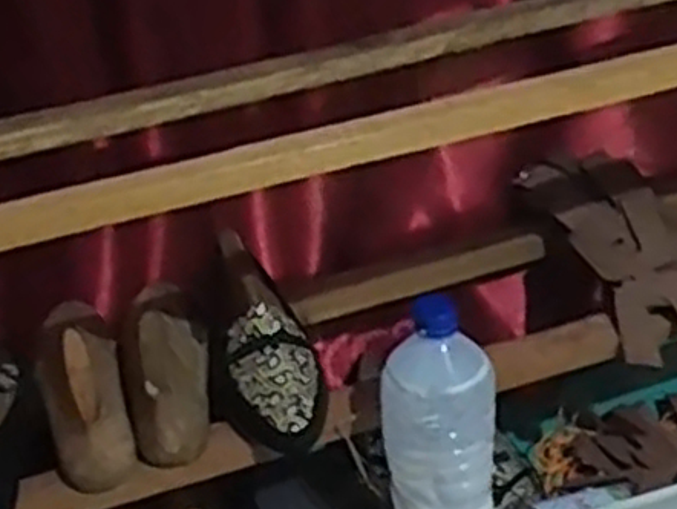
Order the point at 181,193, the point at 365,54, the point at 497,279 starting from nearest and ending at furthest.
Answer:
the point at 181,193 < the point at 365,54 < the point at 497,279

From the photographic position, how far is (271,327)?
2.663ft

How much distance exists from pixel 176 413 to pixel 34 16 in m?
0.34

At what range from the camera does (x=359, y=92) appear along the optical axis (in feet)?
2.85

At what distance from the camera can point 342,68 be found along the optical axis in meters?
0.83

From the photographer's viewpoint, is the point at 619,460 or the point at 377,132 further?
the point at 619,460

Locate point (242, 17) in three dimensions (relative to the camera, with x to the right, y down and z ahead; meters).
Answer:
(-0.090, -0.220, 0.968)

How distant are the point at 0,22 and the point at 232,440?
1.250 ft

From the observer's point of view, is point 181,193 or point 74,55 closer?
point 181,193

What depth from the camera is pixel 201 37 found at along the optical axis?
0.97 metres

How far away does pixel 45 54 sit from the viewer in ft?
2.96

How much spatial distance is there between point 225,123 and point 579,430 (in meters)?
0.50

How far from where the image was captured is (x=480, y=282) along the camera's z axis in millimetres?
1042

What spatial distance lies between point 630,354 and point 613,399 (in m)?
0.24

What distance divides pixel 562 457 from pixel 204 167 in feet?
1.84

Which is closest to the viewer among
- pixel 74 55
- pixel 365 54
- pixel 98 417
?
pixel 98 417

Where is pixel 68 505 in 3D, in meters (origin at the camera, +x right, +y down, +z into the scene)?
(-0.205, 0.190, 0.752)

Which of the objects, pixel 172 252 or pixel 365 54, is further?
pixel 172 252

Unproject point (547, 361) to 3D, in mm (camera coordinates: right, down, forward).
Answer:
(178, 91, 856)

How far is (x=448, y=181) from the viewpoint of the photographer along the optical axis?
0.98 meters

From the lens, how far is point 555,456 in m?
1.03

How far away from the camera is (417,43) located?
852 mm

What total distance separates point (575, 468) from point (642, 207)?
267 millimetres
